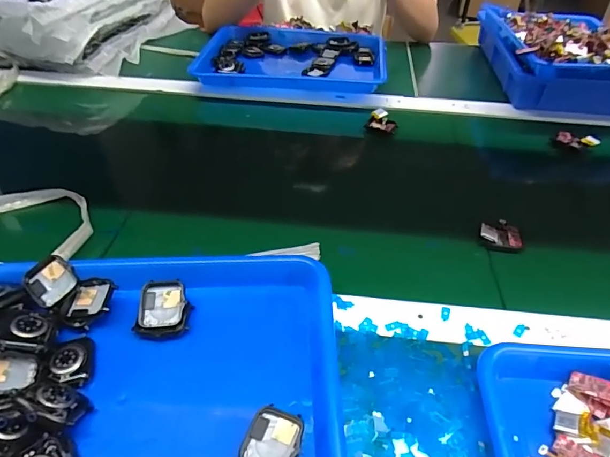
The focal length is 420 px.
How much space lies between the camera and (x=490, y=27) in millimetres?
790

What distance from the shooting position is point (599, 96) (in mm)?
639

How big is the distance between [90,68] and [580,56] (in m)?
0.78

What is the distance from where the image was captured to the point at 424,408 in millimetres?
327

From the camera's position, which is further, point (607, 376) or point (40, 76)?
point (40, 76)

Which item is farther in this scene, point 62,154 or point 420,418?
point 62,154

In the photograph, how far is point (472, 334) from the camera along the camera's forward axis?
14.80 inches

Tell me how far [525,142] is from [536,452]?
0.61 meters

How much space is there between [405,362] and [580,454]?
0.14 metres

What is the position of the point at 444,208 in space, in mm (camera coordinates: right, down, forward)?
(347, -48, 1026)

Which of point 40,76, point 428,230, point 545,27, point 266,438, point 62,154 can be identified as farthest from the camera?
point 62,154

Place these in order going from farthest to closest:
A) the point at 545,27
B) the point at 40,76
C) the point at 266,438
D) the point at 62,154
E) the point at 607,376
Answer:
the point at 62,154, the point at 40,76, the point at 545,27, the point at 607,376, the point at 266,438

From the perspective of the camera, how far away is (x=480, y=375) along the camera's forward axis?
1.061 ft

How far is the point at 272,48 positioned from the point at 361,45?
0.560ft

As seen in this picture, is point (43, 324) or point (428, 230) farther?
point (428, 230)

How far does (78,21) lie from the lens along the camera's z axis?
0.73m

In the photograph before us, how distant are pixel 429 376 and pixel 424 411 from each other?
30 millimetres

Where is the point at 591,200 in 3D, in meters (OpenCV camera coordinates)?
(0.869, -0.085, 1.240)

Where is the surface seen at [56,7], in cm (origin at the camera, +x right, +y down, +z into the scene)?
(-39.6, -35.4, 68.7)

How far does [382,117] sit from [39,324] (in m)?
0.51

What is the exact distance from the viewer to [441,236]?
3.425 ft

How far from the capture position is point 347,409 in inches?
12.88

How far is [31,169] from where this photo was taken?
1138mm
